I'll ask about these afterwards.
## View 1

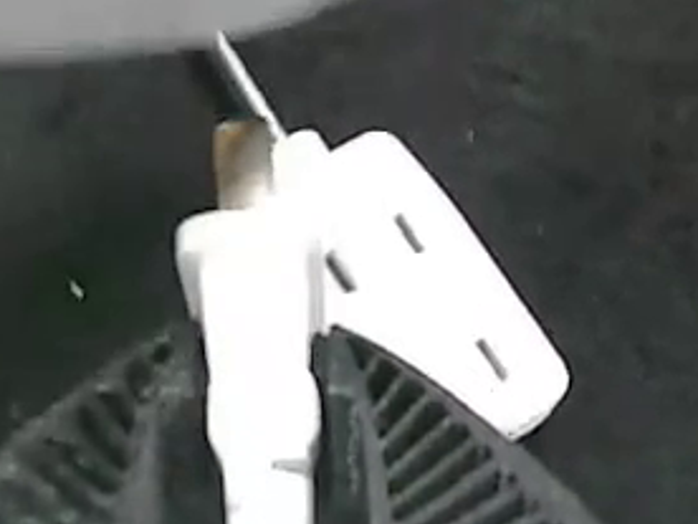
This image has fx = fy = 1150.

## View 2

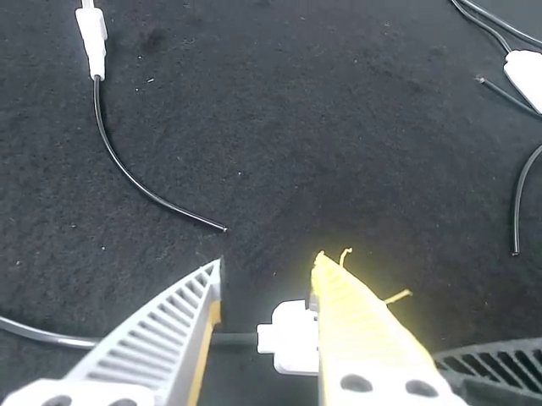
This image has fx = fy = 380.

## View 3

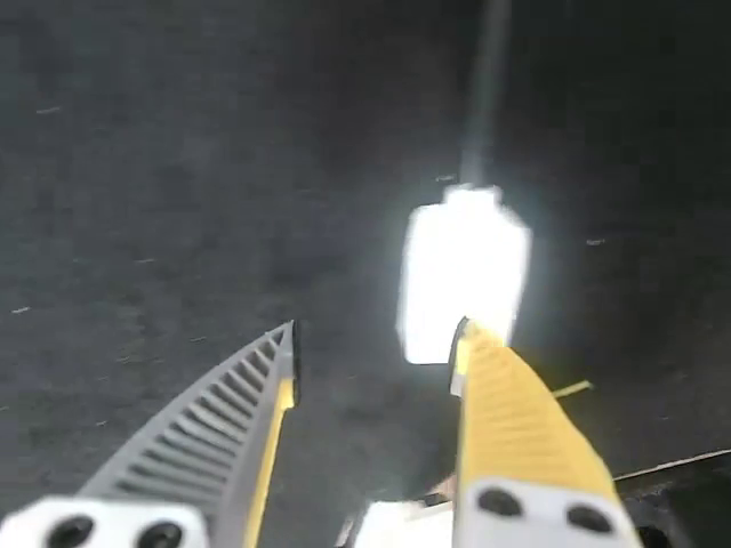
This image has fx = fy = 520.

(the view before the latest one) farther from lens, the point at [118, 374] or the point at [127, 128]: The point at [127, 128].
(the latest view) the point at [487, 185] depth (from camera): 160 mm.
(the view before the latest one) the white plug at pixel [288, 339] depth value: 165 mm.
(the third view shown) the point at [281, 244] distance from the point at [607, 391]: 141 mm.
